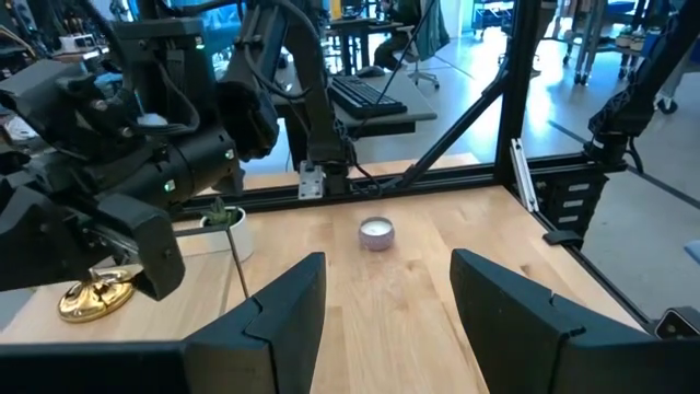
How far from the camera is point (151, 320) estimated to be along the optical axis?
1.038 feet

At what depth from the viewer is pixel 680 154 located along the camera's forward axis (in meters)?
2.639

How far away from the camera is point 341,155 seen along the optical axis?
71.1cm

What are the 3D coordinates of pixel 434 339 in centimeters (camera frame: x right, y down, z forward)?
(10.4, 17.7, 45.0)

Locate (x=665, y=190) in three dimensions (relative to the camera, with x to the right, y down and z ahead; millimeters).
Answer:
(2018, -63, 2261)

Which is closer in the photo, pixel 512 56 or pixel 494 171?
pixel 512 56

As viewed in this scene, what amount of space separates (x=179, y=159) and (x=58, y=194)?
0.242 feet

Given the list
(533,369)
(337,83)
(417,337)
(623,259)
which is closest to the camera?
(533,369)

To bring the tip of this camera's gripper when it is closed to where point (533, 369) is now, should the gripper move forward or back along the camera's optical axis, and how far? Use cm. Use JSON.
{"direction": "back", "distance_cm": 4.4}

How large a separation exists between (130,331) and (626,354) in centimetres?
36.0

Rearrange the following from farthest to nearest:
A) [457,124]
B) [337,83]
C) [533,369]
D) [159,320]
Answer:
[337,83]
[457,124]
[159,320]
[533,369]

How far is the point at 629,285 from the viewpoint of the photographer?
160.6 cm

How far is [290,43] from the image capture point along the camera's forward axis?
0.520 meters

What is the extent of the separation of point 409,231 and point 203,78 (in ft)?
1.535

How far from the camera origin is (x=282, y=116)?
96.8 centimetres

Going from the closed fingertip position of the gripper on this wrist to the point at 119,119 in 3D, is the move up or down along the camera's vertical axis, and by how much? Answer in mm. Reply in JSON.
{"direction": "up", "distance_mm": 68}

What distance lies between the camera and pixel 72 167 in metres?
0.208

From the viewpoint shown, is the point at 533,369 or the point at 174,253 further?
the point at 174,253

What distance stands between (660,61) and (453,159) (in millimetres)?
419

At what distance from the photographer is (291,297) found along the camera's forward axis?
0.243ft

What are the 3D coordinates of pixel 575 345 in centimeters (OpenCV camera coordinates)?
(3.5, 2.3, 5.5)

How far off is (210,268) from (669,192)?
112.87 inches

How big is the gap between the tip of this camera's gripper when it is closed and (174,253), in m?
0.137

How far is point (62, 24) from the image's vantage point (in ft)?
13.017

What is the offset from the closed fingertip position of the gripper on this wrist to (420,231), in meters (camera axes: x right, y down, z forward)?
(0.113, 0.037, 0.539)

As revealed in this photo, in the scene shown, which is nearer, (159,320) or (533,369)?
(533,369)

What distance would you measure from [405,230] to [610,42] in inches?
190.31
